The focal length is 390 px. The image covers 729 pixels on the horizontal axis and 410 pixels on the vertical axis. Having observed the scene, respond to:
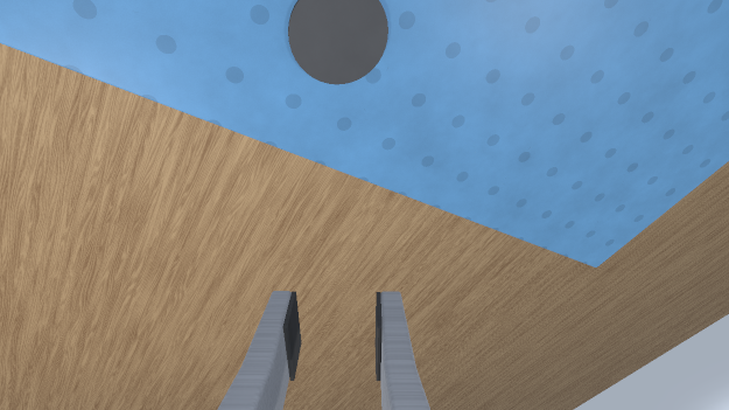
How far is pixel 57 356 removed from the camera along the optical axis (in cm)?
191.4

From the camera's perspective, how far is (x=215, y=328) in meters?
2.031

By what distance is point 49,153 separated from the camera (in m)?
1.269

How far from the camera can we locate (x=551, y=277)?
239.4 centimetres

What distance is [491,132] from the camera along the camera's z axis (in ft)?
1.519

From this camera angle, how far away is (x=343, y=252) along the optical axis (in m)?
1.864

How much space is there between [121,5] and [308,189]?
1.278 metres

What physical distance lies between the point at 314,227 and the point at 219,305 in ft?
2.153

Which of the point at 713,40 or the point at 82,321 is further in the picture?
the point at 82,321

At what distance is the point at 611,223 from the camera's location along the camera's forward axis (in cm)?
63.2

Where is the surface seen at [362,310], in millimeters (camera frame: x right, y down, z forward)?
(-13, 586, 2198)

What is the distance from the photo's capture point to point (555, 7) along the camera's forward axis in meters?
0.381

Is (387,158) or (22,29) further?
(387,158)

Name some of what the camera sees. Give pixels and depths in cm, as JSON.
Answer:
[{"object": "coaster", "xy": [337, 35], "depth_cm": 35.2}]

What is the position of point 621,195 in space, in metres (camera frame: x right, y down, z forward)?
(0.385, -0.014, 0.590)

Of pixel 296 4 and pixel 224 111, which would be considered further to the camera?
pixel 224 111

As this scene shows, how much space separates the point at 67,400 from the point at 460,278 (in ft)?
7.418

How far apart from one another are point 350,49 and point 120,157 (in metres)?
1.259
